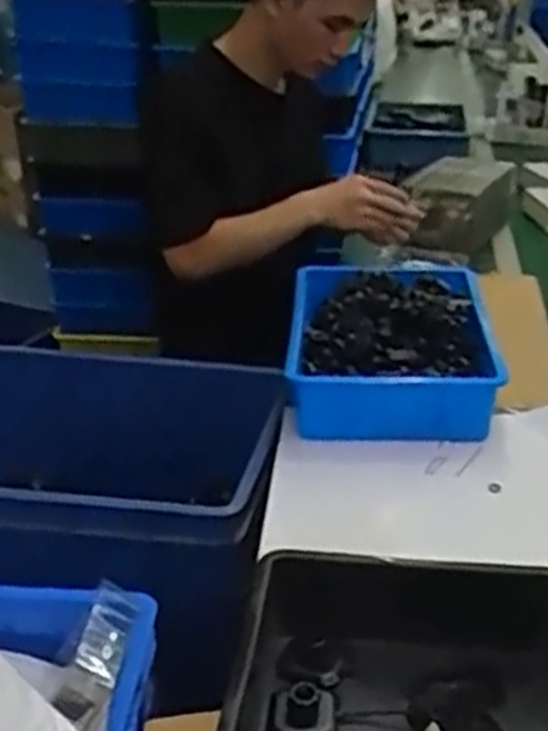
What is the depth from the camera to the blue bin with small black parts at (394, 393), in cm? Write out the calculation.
Edge pixels: (283, 368), (507, 368)
True size parallel to the image plane ≈ 31.5 cm
Apparent size = 507 - 283 = 224 px
Focal length ≈ 960 px
Depth = focal length * true size / apparent size = 960 * 31.5 / 224 = 135.0 cm
